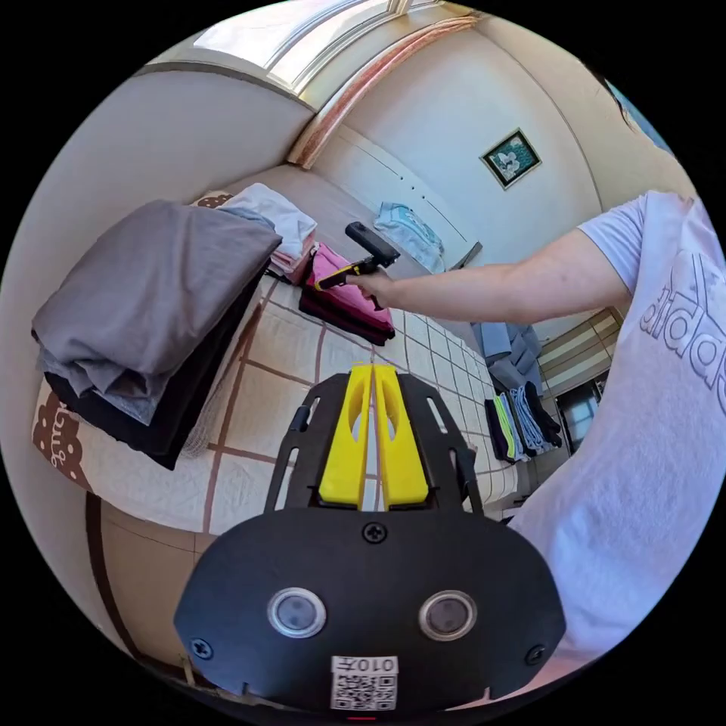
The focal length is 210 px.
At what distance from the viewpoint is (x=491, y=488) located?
0.89 metres

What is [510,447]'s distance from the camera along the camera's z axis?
0.99 m

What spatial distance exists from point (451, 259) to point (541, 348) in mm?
3367

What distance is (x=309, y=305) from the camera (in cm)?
60.7

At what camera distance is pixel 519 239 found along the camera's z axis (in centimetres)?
205.1

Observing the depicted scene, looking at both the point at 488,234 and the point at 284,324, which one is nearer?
the point at 284,324

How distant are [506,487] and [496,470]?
209 mm

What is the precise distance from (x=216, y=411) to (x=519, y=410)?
137.3 cm

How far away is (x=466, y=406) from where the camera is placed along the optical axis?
103.4 cm

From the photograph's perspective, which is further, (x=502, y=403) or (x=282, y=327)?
(x=502, y=403)

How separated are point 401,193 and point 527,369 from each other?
153.34 inches

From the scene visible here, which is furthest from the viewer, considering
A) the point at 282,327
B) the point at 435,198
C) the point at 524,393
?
the point at 435,198

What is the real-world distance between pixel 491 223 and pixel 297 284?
265.6cm

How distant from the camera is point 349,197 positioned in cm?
160.4

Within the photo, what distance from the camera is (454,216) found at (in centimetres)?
192.2

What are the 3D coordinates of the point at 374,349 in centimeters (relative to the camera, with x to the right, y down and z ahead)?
(3.0, -7.0, 74.8)

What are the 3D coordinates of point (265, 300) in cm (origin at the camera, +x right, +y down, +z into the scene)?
(-28.4, -19.1, 53.7)

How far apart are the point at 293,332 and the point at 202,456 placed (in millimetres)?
384

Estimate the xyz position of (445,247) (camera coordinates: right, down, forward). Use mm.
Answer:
(964, -1464, 2208)

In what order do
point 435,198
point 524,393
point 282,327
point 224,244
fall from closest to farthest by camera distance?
point 224,244 → point 282,327 → point 524,393 → point 435,198

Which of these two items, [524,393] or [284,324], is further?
[524,393]

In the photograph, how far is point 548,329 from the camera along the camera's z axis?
336.6 centimetres

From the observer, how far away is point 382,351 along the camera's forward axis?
30.35 inches
